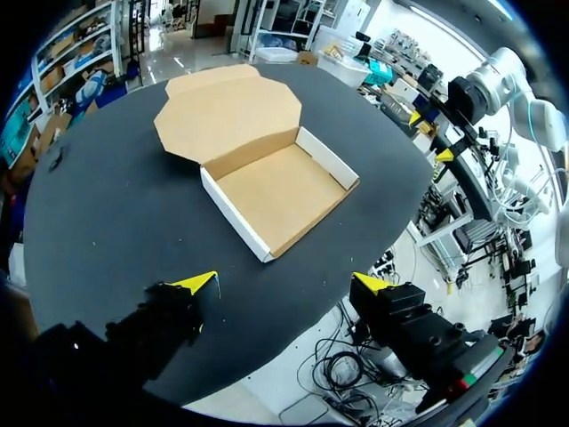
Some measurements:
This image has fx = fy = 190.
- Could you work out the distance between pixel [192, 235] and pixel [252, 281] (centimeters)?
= 9.5
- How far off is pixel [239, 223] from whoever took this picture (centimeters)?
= 20.7
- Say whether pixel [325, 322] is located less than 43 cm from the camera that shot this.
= nope
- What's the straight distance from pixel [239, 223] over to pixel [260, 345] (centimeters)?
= 14.7
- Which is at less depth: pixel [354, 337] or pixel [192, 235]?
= pixel [192, 235]
